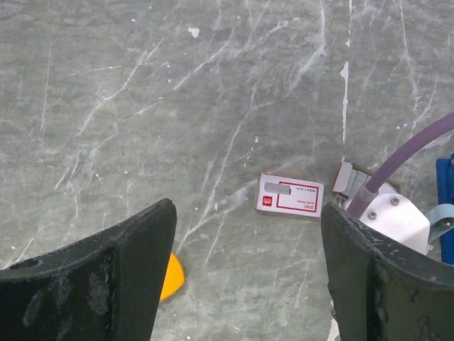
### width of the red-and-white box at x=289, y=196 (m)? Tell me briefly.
The red-and-white box at x=289, y=196 measures 0.036 m across.

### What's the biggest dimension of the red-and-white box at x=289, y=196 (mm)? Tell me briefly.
The object referred to as the red-and-white box at x=289, y=196 is roughly 69 mm long.

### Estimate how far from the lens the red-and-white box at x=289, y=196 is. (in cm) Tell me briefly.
Measured from the camera, the red-and-white box at x=289, y=196 is 33.7 cm away.

